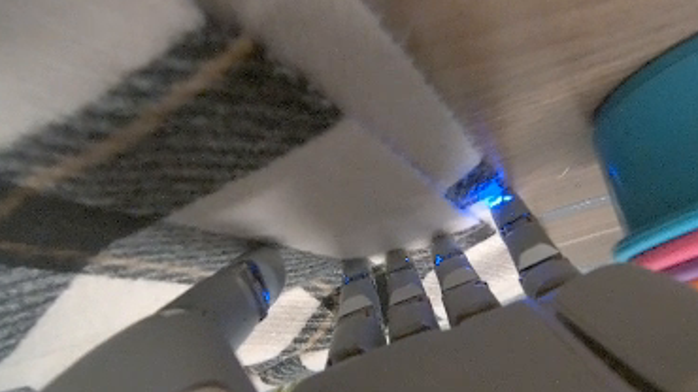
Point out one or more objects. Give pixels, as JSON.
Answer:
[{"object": "scarf", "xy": [2, 115]}]

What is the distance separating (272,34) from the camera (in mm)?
80

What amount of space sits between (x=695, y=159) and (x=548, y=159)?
0.190 ft

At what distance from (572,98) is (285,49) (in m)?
0.092

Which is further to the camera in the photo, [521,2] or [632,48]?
[632,48]

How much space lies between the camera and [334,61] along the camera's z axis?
3.54 inches

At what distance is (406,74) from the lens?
100mm

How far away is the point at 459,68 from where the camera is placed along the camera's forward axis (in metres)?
0.103

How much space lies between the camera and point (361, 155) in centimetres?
12.2

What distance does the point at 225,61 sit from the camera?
0.271 feet

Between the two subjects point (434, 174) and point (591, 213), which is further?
point (591, 213)

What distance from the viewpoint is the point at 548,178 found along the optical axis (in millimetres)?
182

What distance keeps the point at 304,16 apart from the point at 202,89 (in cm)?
2.4

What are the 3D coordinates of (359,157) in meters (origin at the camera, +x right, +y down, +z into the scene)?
(0.003, -0.010, 0.122)

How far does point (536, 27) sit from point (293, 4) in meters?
0.056

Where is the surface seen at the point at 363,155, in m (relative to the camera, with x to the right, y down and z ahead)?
(0.004, -0.010, 0.122)

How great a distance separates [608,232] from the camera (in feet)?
1.047

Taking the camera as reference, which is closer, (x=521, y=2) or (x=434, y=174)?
(x=521, y=2)
